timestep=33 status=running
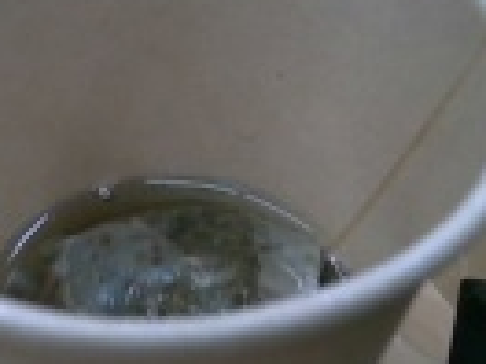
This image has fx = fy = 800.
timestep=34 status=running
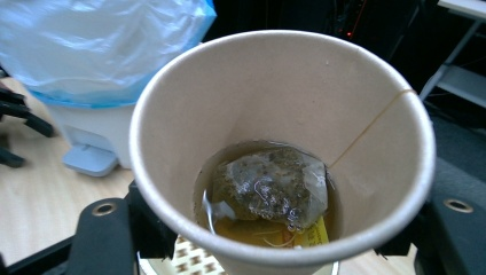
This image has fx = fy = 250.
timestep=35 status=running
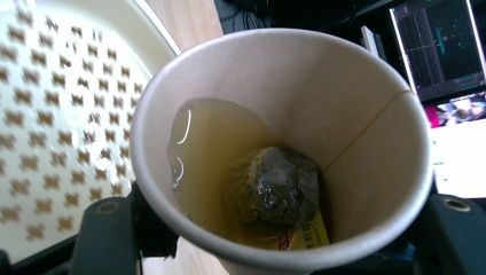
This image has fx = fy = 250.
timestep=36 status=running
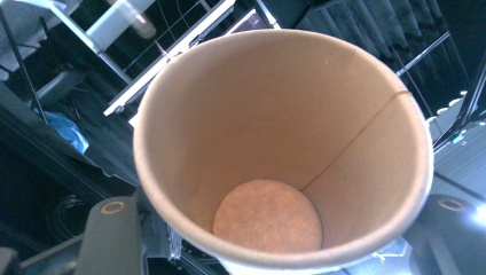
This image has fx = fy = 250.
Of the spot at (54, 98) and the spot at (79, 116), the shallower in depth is the spot at (54, 98).
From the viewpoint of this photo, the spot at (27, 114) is 44.1 in away.
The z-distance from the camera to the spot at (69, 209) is 42.3 in.
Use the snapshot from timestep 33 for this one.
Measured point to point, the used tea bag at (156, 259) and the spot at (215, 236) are 0.3 in apart.
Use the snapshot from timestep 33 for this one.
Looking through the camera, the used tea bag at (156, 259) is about 3.9 in away.
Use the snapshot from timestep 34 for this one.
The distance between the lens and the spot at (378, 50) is 63.7 in.
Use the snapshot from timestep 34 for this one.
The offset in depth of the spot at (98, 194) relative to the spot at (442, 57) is -48.7 in.
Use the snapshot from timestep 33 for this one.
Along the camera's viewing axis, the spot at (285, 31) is 3.9 in out.
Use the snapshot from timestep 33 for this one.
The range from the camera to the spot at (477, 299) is 3.8 in.
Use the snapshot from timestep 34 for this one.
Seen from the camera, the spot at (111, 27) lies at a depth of 8.8 in.
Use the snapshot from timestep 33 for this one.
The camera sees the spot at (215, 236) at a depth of 4.1 in.
